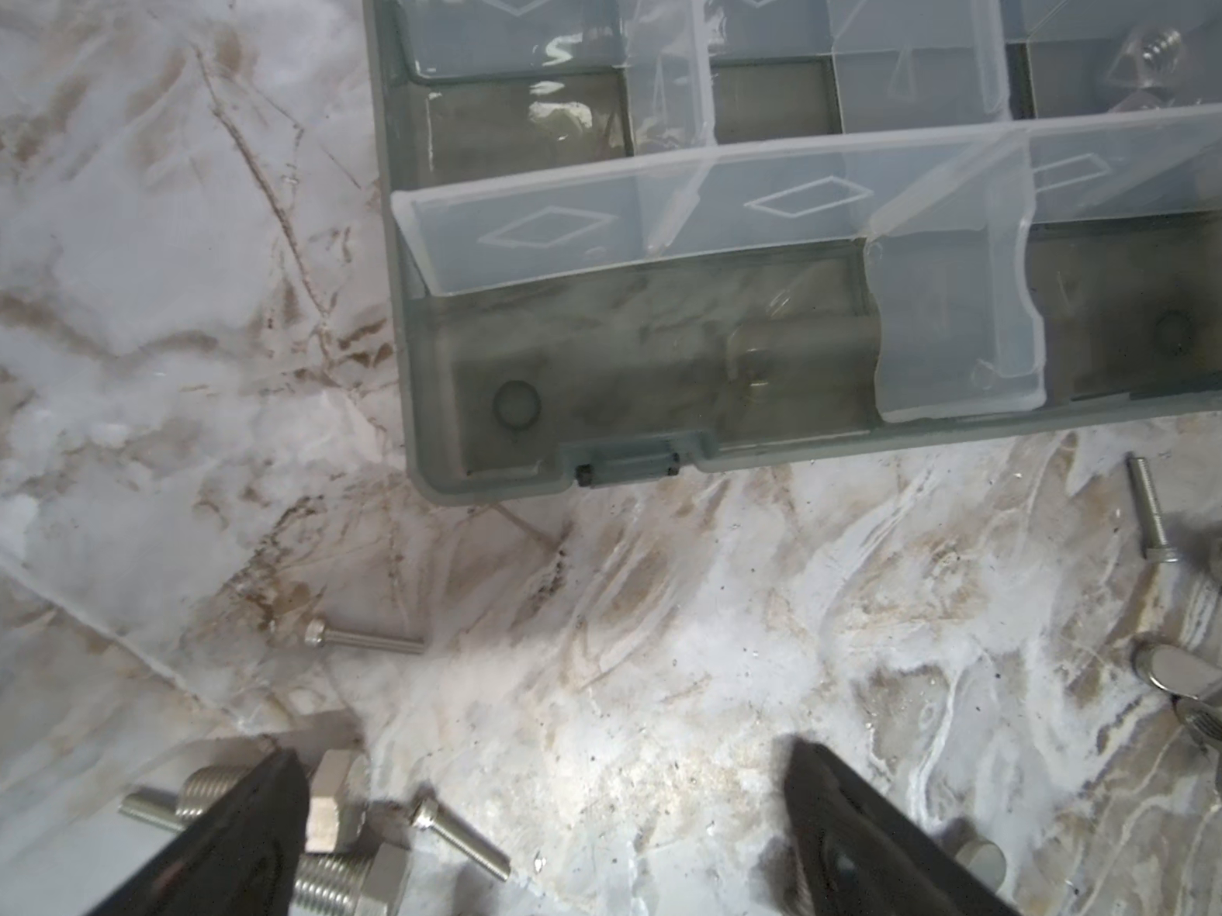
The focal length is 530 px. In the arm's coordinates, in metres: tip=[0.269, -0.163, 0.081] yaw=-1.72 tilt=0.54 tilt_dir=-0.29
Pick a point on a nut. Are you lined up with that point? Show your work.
Nut: at (340, 782)
Spot straight below the gripper: (528, 668)
Error right in the image ≈ -0.052 m
Error up in the image ≈ -0.022 m
Image right, in the arm's axes = (cos(yaw), sin(yaw)) = (cos(-1.72), sin(-1.72)) = (-0.149, -0.989)
Image up, in the arm's axes = (-sin(yaw), cos(yaw)) = (0.989, -0.149)
Move = error right × image right + error up × image up = -0.052 × (-0.149, -0.989) + (-0.022) × (0.989, -0.149) = (-0.014, 0.055) m
Goal = tip + move = (0.269, -0.163) + (-0.014, 0.055) = (0.255, -0.108) m
Distance to move = √((-0.014)² + 0.055²) = 0.057 m
Lined up (within 0.02 m)? 0.057 ≥ 0.02, so no
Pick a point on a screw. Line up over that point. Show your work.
Screw: at (433, 817)
Spot straight below the gripper: (528, 668)
Error right in the image ≈ -0.029 m
Error up in the image ≈ -0.041 m
Image right, in the arm's axes = (cos(yaw), sin(yaw)) = (cos(-1.72), sin(-1.72)) = (-0.149, -0.989)
Image up, in the arm's axes = (-sin(yaw), cos(yaw)) = (0.989, -0.149)
Move = error right × image right + error up × image up = -0.029 × (-0.149, -0.989) + (-0.041) × (0.989, -0.149) = (-0.036, 0.035) m
Goal = tip + move = (0.269, -0.163) + (-0.036, 0.035) = (0.233, -0.128) m
Distance to move = √((-0.036)² + 0.035²) = 0.050 m
Lined up already (within 0.02 m)? 0.050 ≥ 0.02, so no
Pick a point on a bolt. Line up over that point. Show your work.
Bolt: at (1162, 552)
Spot straight below the gripper: (528, 668)
Error right in the image ≈ 0.221 m
Error up in the image ≈ 0.033 m
Image right, in the arm's axes = (cos(yaw), sin(yaw)) = (cos(-1.72), sin(-1.72)) = (-0.149, -0.989)
Image up, in the arm's axes = (-sin(yaw), cos(yaw)) = (0.989, -0.149)
Move = error right × image right + error up × image up = 0.221 × (-0.149, -0.989) + 0.033 × (0.989, -0.149) = (0.000, -0.223) m
Goal = tip + move = (0.269, -0.163) + (0.000, -0.223) = (0.269, -0.386) m
Distance to move = √(0.000² + (-0.223)²) = 0.223 m
Lined up already (within 0.02 m)? 0.223 ≥ 0.02, so no
